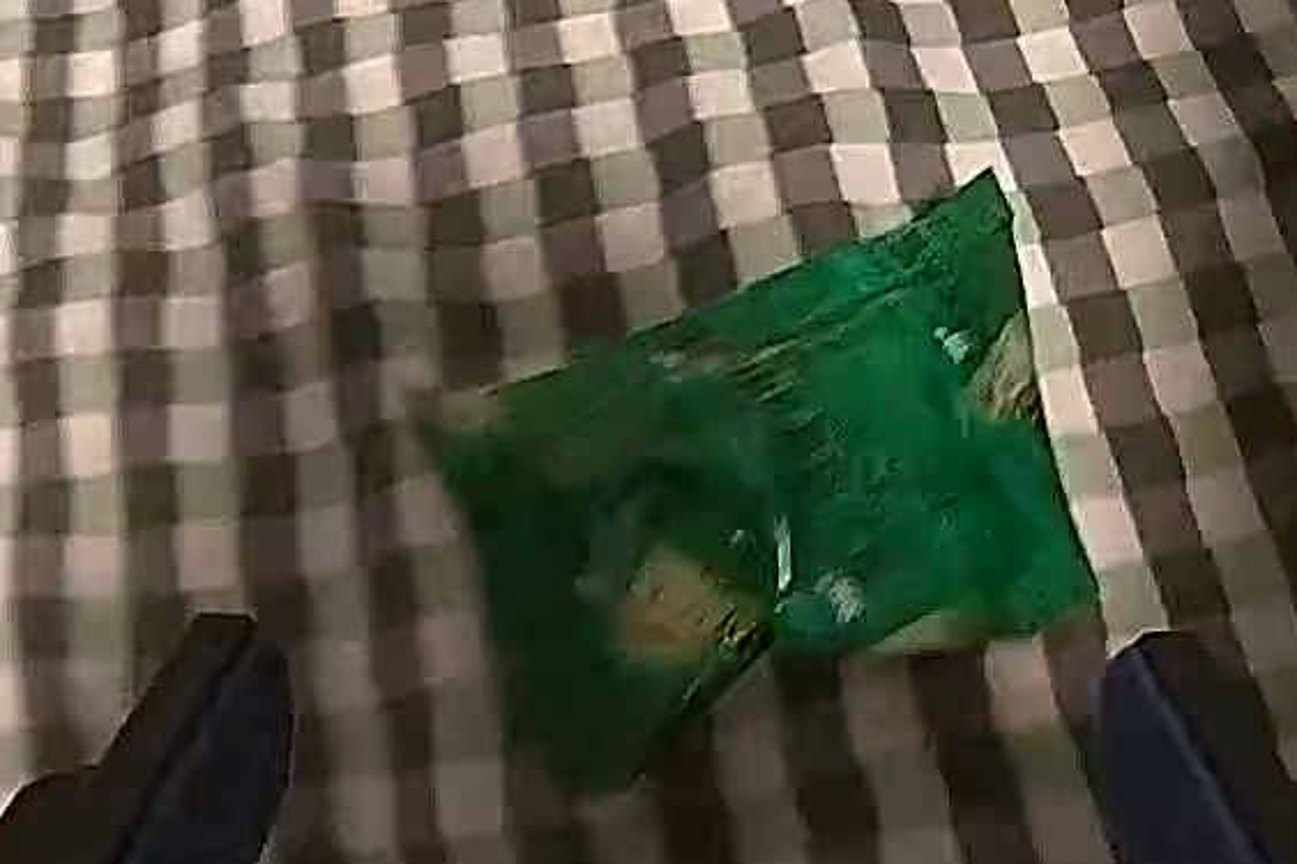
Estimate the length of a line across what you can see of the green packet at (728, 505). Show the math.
True size ≈ 7.5 cm
Edges: (481, 594), (1036, 396)
Size in the image = √((1036 - 481)² + (594 - 396)²) = 589 px
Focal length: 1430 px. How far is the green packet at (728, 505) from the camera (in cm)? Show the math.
Distance from the camera = focal length · true size / size in the image = 1430 · 7.5 / 589 = 18.2 cm
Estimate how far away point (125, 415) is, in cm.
21.1
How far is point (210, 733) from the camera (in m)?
0.098
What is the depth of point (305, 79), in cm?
23.9
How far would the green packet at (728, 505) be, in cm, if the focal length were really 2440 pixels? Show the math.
Distance from the camera = focal length · true size / size in the image = 2440 · 7.5 / 589 = 31.1 cm
